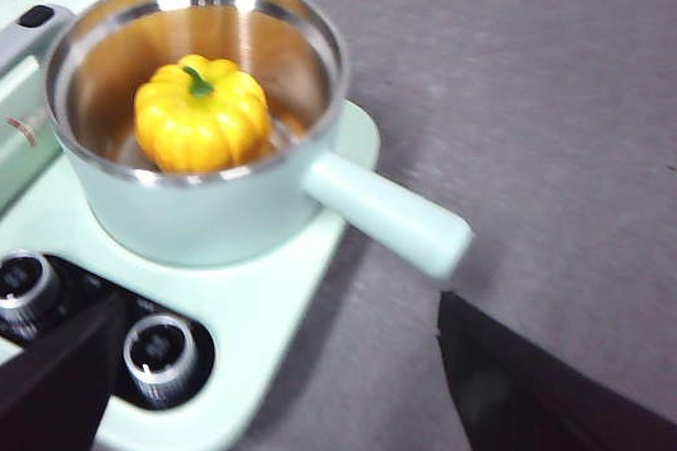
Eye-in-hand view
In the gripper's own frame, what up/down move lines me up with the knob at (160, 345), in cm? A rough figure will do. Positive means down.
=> 10
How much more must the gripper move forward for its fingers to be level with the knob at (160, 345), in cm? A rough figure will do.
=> 12
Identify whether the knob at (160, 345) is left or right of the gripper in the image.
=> left
